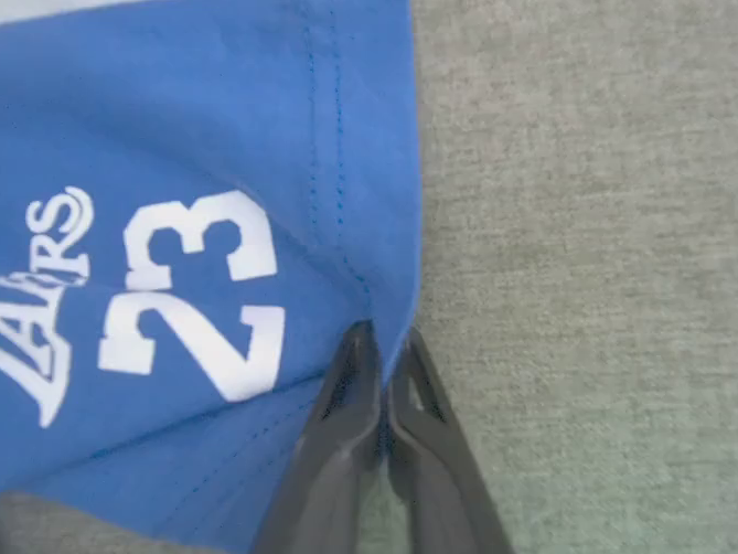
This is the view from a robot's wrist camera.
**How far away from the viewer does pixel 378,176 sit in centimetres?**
9.5 cm

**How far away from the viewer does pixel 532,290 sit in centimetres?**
9.7 cm

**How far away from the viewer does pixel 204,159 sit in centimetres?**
10.1 cm

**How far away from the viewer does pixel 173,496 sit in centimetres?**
9.6 cm

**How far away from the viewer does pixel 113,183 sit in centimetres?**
10.4 cm

